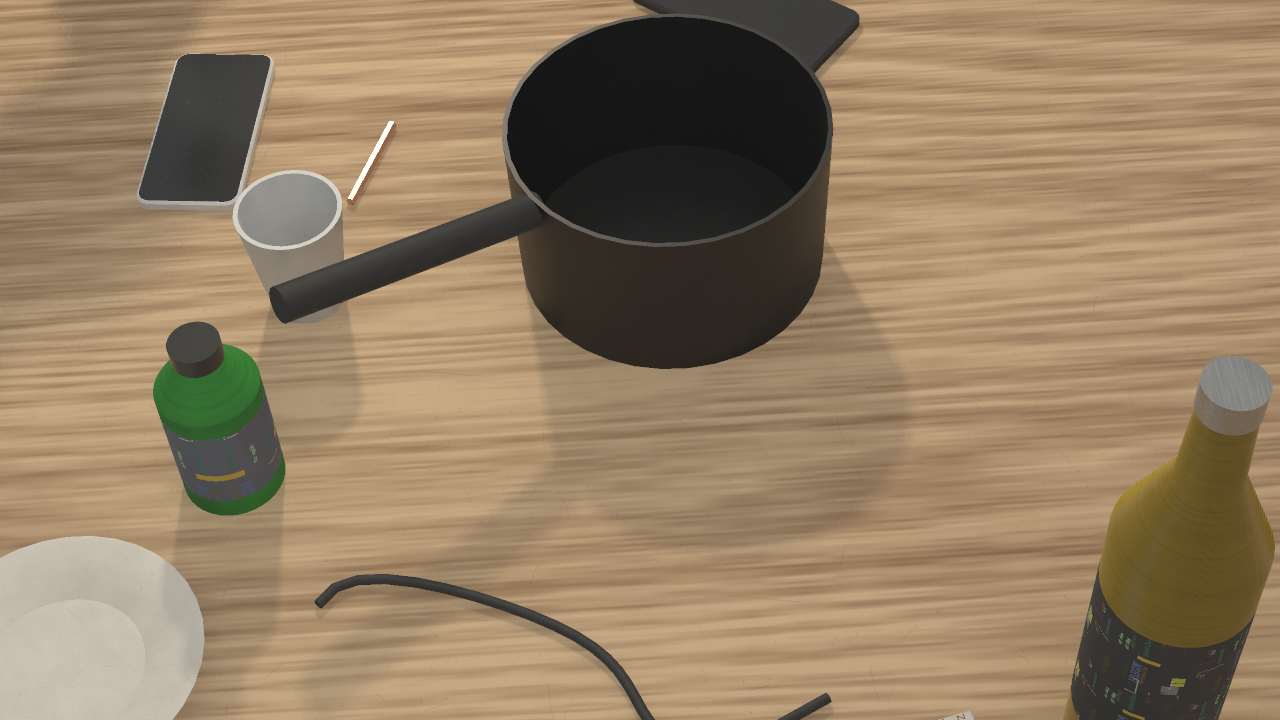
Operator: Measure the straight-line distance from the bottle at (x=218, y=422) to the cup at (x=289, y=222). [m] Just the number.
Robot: 0.2
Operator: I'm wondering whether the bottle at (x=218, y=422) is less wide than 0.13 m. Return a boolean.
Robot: True
